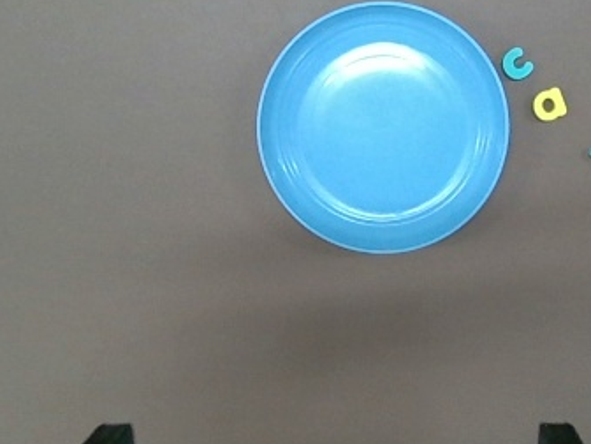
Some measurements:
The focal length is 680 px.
The camera sees the blue plate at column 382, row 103 at a depth of 0.552 m.
Aligning the TCP with the blue plate requires a shift to the right.
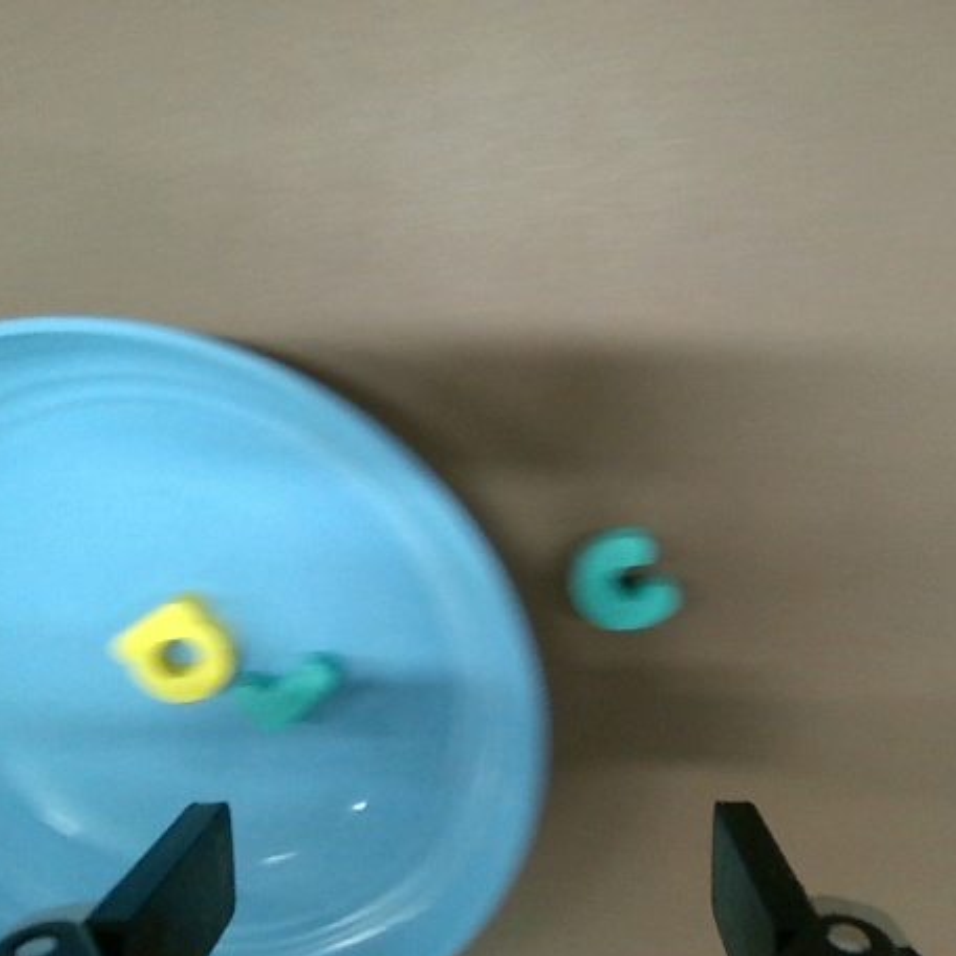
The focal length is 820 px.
The camera sees the blue plate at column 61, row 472 at a depth of 0.196 m.
Aligning the TCP with the blue plate requires a shift to the left.
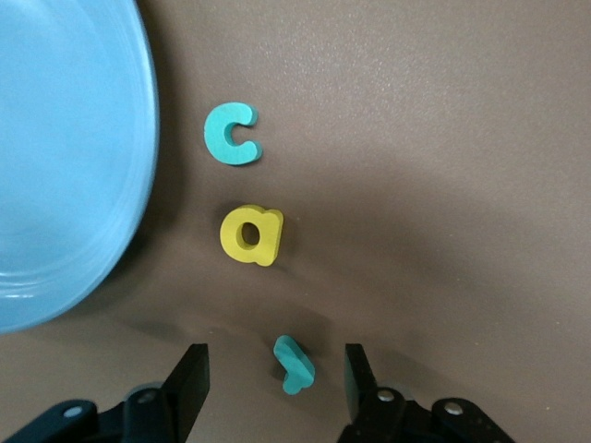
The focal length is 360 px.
The camera sees the blue plate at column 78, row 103 at a depth of 0.148 m.
Aligning the TCP with the blue plate requires a shift to the left.
